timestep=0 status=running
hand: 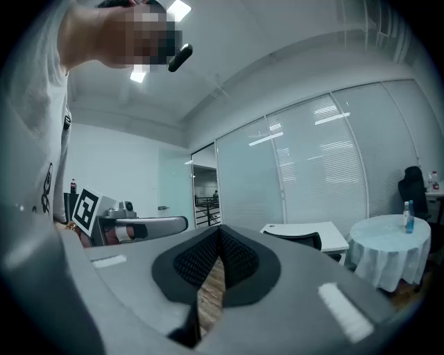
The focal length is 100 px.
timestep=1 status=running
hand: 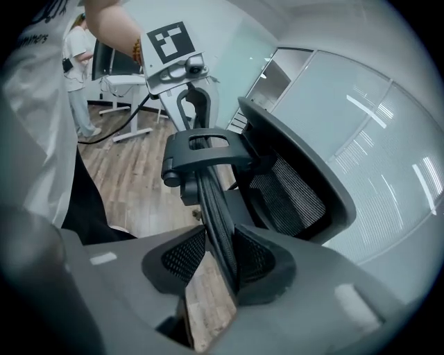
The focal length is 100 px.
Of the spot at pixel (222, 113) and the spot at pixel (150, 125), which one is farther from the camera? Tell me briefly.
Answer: Looks like the spot at pixel (222, 113).
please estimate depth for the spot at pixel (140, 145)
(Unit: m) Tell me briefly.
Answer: 1.31m or so.
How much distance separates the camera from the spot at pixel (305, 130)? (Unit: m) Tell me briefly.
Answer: Somewhere near 1.14m.
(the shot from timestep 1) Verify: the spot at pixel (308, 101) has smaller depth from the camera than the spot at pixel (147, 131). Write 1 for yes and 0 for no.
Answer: 1
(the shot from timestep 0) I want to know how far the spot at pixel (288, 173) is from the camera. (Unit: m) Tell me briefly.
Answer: Around 1.49m.
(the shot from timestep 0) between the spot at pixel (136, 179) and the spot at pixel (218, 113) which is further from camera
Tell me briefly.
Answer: Looks like the spot at pixel (218, 113).
